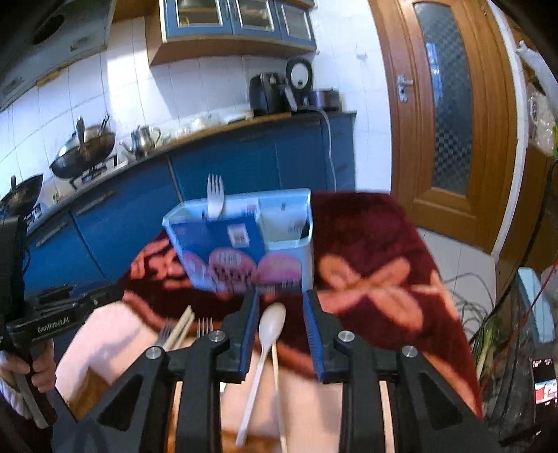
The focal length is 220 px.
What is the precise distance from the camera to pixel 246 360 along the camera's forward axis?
0.229 feet

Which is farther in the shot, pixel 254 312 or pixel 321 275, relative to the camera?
pixel 321 275

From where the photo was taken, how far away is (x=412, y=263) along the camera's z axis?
0.275 meters

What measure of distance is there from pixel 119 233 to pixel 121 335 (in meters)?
0.463

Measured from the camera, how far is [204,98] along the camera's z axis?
1.020 m

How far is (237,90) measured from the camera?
113.3 centimetres

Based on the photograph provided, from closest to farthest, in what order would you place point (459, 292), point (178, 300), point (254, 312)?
point (254, 312), point (178, 300), point (459, 292)

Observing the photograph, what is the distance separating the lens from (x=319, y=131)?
3.528 ft

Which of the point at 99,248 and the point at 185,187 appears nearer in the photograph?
the point at 99,248

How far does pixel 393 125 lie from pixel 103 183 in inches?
59.14

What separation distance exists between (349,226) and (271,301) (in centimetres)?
20.7

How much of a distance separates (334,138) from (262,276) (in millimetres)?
1211

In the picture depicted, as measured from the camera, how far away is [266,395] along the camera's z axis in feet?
0.532

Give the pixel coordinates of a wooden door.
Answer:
[450, 115]

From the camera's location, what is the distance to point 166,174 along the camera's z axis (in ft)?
2.021

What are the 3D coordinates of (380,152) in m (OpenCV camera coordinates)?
(0.692, -0.618, 1.263)

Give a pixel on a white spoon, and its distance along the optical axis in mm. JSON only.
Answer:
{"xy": [270, 331], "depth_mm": 215}

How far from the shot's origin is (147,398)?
0.041 meters

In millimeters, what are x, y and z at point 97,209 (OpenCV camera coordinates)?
(-564, -100, 476)
